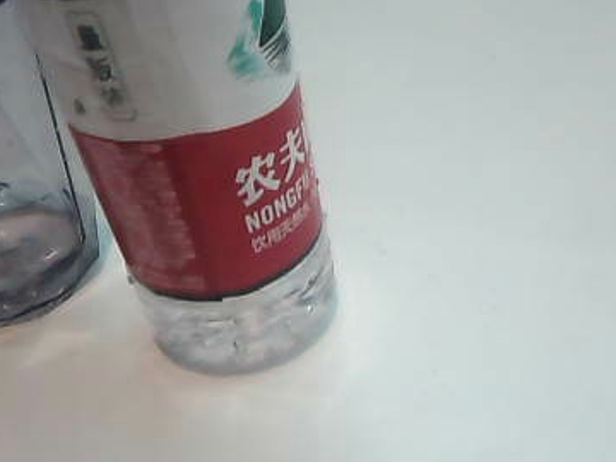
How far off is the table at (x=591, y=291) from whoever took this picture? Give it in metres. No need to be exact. approximately 0.25m
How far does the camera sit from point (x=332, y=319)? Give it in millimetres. approximately 254mm
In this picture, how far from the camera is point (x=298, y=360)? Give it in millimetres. approximately 242mm
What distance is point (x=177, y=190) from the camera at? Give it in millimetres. approximately 193mm
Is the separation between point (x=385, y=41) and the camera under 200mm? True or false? false
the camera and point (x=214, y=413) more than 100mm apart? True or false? true
